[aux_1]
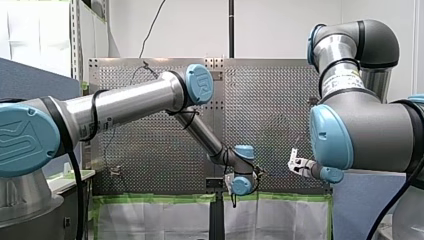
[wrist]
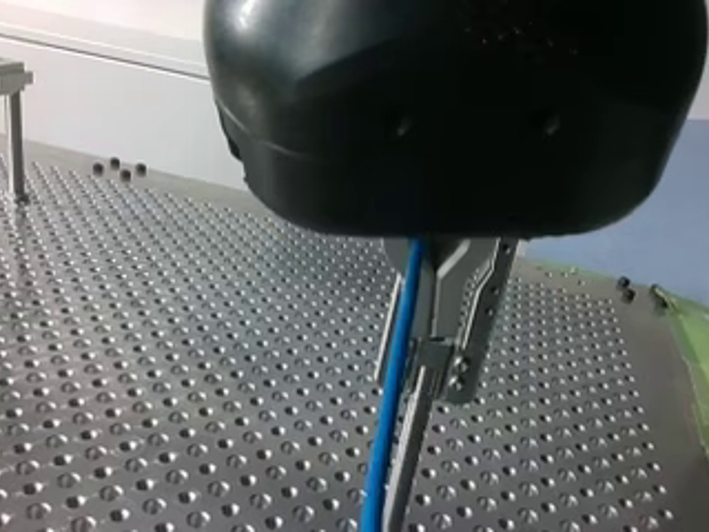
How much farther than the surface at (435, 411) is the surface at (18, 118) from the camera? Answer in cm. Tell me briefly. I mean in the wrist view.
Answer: About 18.4 centimetres further away.
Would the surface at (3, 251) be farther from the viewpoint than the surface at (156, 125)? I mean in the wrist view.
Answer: Nope.
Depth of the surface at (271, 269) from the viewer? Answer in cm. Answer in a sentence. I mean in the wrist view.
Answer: It's roughly 54.4 centimetres from the lens.
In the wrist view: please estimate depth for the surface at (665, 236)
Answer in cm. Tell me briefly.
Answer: 76.8 centimetres.
